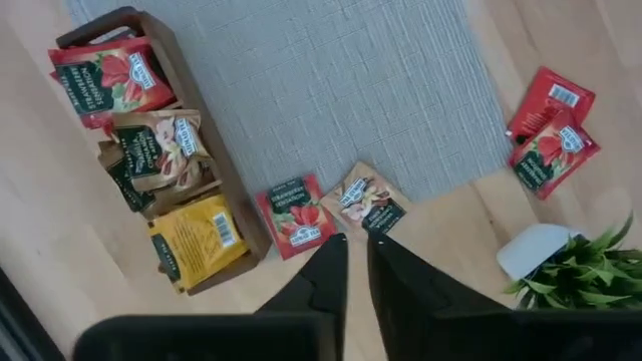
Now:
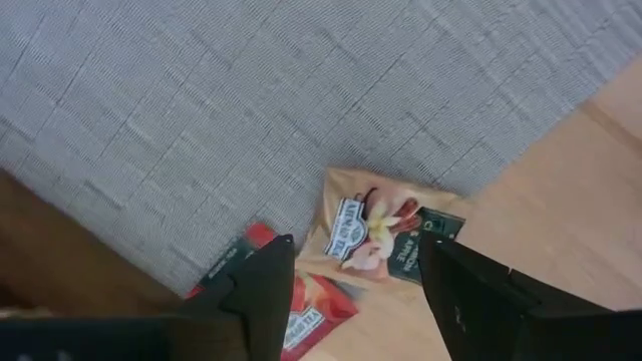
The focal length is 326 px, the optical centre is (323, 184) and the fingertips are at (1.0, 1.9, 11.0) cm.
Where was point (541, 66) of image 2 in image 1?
[459, 158]
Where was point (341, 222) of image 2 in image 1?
[353, 188]
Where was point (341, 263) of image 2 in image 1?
[343, 208]
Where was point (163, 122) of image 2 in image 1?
[293, 108]
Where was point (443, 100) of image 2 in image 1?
[417, 155]
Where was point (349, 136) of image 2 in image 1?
[372, 152]
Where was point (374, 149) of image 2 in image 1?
[380, 163]
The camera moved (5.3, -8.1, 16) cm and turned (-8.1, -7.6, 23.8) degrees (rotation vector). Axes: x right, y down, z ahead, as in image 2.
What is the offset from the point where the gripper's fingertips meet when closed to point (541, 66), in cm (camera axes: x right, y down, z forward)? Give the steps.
In image 1: (459, 158)
Lens distortion: small
With the camera's turn undone = (459, 158) rotated by (8.1, 7.6, -23.8) degrees = (483, 41)
Parallax in x = 483 - 541 = -58 px
Pixels from centre = 483 - 323 = 160 px
Depth = (focal length * move right - pixels from centre * move ahead) / parallax = (326 * 5.3 - 160 * 16) / (-58) = (1727.8 - 2560) / (-58) = -832.2 / (-58) = 14.3 cm
Right of the camera = (x - centre x) * depth / focal length = (541 - 323) * 14.3 / 326 = 9.6 cm
Down from the camera = (y - centre y) * depth / focal length = (66 - 184) * 14.3 / 326 = -5.2 cm
From the fingertips = (right, down, depth) - fingertips = (9.6, -5.2, 14.3) - (1.0, 1.9, 11.0) = (8.6, -7.1, 3.3) cm
Between the fingers? no
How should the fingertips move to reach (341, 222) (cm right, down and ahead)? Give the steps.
In image 1: (353, 188)
Lens distortion: small
With the camera's turn undone = (353, 188) rotated by (8.1, 7.6, -23.8) degrees = (386, 121)
Parallax in y = 121 - 222 = -101 px
Pixels from centre = 121 - 184 = -63 px
Depth = (focal length * move down - pixels from centre * move ahead) / parallax = (326 * (-8.1) - (-63) * 16) / (-101) = (-2640.6 - (-1008)) / (-101) = -1632.6 / (-101) = 16.2 cm
Right of the camera = (x - centre x) * depth / focal length = (341 - 323) * 16.2 / 326 = 0.9 cm
Down from the camera = (y - centre y) * depth / focal length = (222 - 184) * 16.2 / 326 = 1.9 cm
From the fingertips = (right, down, depth) - fingertips = (0.9, 1.9, 16.2) - (1.0, 1.9, 11.0) = (-0.1, 0.0, 5.2) cm
Between the fingers? no
